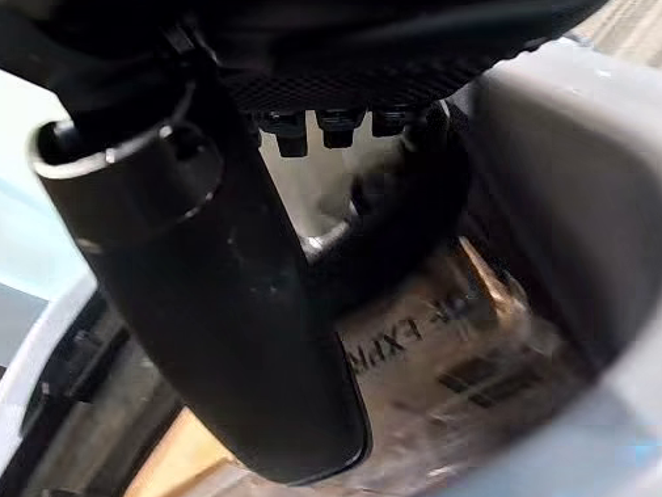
Quick one: the spot at pixel [479, 493] or the spot at pixel [202, 211], which is farther out from the camera?
I'd go with the spot at pixel [479, 493].
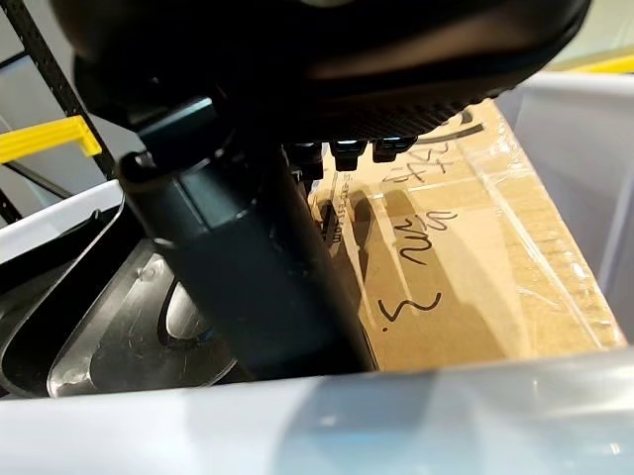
Quick one: the spot at pixel [517, 429] or the spot at pixel [414, 317], which is farther out from the camera?
I'd go with the spot at pixel [414, 317].
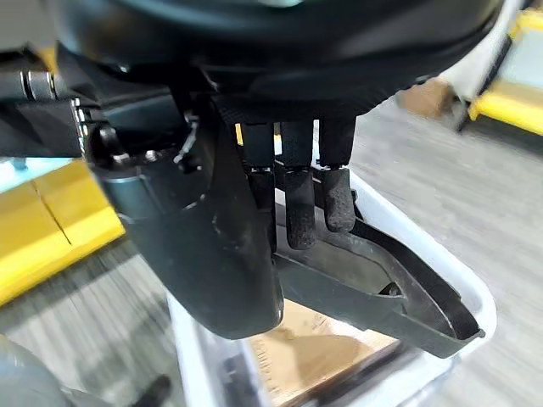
Quick one: the spot at pixel [253, 266] or the spot at pixel [346, 244], which is farther out from the camera?
I'd go with the spot at pixel [346, 244].
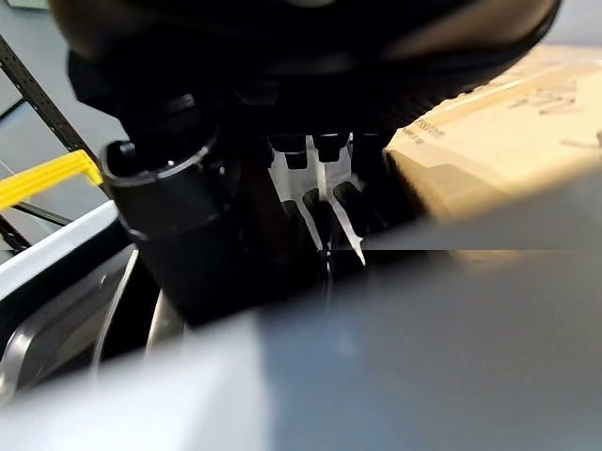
Quick one: the spot at pixel [509, 39] or the spot at pixel [279, 324], which is farther out from the camera?
I'd go with the spot at pixel [279, 324].
